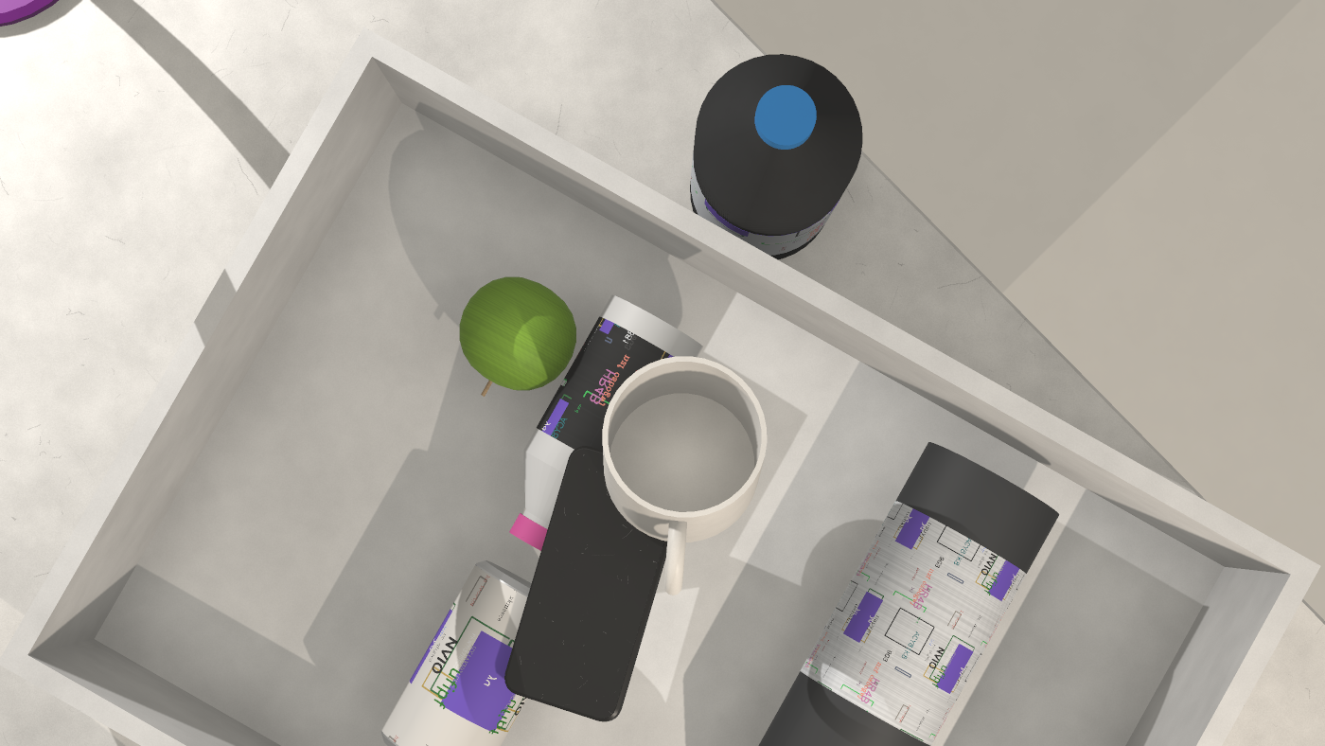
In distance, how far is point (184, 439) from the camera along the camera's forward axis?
59.61 inches

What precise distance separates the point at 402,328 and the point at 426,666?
20.9cm

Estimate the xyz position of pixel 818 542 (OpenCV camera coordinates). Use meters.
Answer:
(0.095, 0.103, 1.588)

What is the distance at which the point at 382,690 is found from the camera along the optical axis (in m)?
1.58

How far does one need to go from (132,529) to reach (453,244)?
0.26 m

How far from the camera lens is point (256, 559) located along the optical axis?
1.59 meters

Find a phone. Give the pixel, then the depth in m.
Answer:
(586, 599), 1.504 m

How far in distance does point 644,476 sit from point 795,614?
6.13 inches

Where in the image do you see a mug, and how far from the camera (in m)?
(682, 452), 1.497 m

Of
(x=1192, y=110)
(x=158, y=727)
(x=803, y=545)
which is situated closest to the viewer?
(x=158, y=727)

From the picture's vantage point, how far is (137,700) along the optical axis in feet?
4.81

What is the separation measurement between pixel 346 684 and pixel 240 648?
0.07 meters

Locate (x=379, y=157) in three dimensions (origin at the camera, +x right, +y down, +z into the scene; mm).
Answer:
(-173, -132, 1599)

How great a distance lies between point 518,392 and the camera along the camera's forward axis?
1.59 meters

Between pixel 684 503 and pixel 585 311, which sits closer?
pixel 684 503

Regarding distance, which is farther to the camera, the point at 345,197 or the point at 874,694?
the point at 345,197

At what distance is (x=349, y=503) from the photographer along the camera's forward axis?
1.59 metres

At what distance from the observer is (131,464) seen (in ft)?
4.67

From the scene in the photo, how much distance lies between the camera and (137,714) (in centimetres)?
142.6
